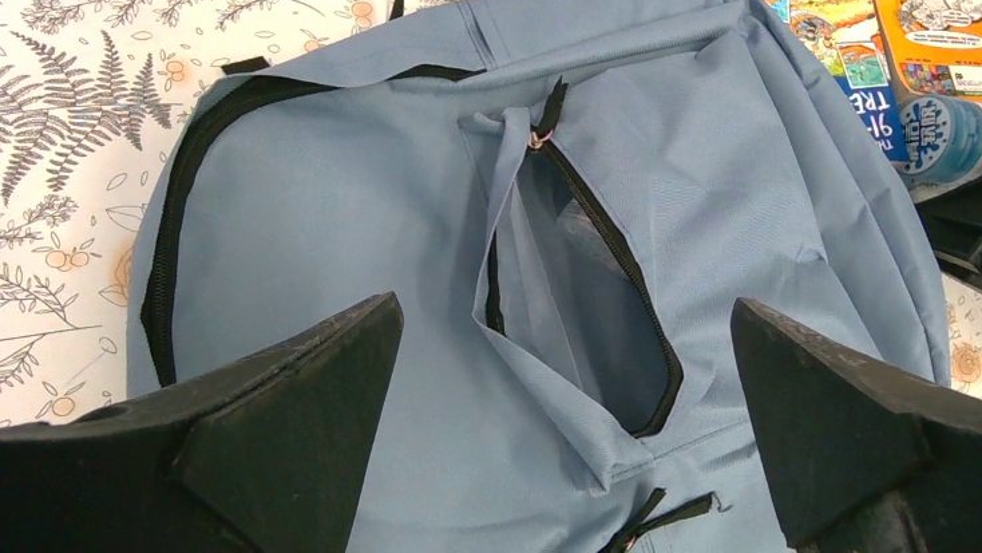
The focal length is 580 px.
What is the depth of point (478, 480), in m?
0.30
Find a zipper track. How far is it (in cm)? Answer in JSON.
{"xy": [610, 234], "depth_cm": 27.1}
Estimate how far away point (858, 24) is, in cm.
45.7
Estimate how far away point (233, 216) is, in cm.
25.1
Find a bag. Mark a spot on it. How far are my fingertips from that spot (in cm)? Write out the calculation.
Where the fingertips would meet: at (560, 310), depth ~ 14.9 cm
Bag: at (571, 158), depth ~ 29.9 cm
Forward = object depth - fingertip depth = 29.9 - 14.9 = 15.0 cm
Right of the fingertips ~ 0.4 cm
Down from the fingertips ~ -6.0 cm
Distance = sqrt(forward**2 + right**2 + down**2) = sqrt(15.0**2 + 0.4**2 + (-6.0)**2) = 16.2 cm
